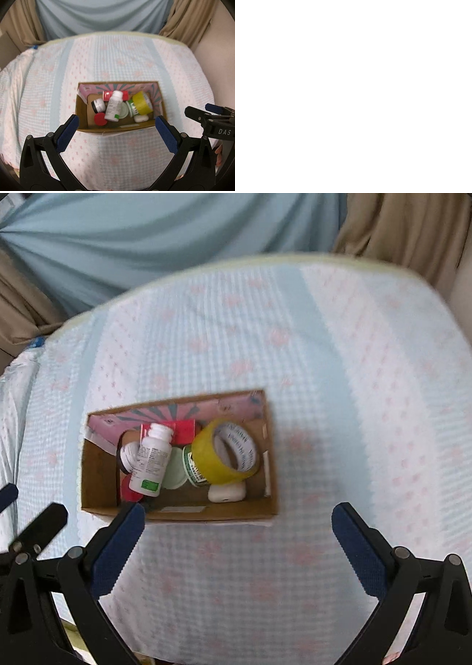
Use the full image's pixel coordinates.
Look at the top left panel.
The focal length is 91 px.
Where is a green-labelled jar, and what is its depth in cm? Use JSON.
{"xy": [133, 109], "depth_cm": 31.6}
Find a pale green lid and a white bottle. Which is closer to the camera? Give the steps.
Pale green lid: at (123, 112), depth ≈ 32.9 cm
White bottle: at (113, 108), depth ≈ 29.0 cm
Comparison: 29.0 < 32.9
Closer: white bottle
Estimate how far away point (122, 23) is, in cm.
67.1
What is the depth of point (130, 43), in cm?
54.7
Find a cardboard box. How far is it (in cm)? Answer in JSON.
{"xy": [82, 111], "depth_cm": 30.4}
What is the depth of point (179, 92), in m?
0.411
